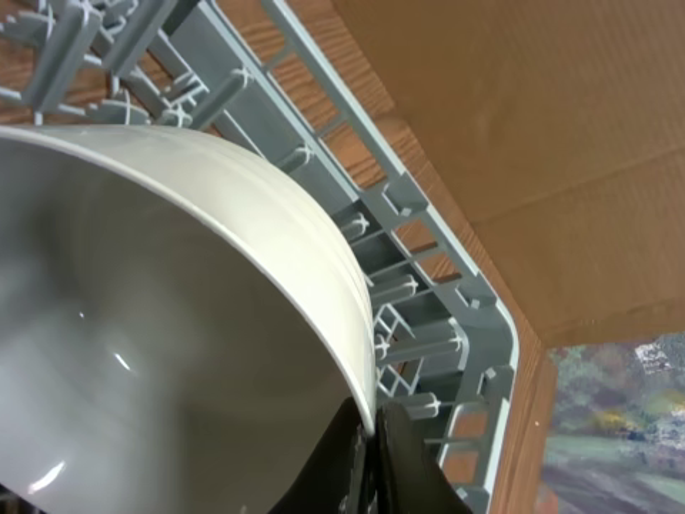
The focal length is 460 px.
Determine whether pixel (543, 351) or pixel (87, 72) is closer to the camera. pixel (87, 72)
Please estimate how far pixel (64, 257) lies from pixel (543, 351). 578 mm
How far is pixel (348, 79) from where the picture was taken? 472 mm
